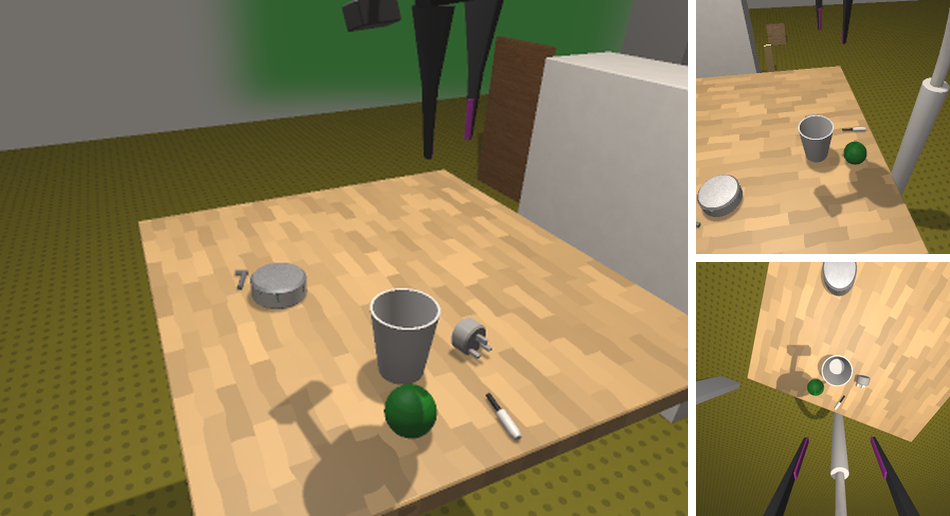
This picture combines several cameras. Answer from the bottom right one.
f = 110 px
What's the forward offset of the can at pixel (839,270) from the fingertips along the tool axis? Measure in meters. The gripper's remaining advance to be level with the can at pixel (839,270) is 0.257 meters.
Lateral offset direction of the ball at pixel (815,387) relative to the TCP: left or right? Compared with the jaws, the ball at pixel (815,387) is off to the left.
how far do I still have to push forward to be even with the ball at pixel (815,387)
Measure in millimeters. In the gripper's forward direction, the gap from the tips to the ball at pixel (815,387) measures 241 millimeters.
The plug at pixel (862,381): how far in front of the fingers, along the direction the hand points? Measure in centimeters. Only counting the approach direction, the plug at pixel (862,381) is forward of the fingertip plane by 25.5 centimeters.
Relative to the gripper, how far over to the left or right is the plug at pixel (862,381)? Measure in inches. To be in line with the plug at pixel (862,381), the fingertips should slide 3.1 inches to the right.
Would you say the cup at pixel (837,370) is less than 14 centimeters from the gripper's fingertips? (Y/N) N
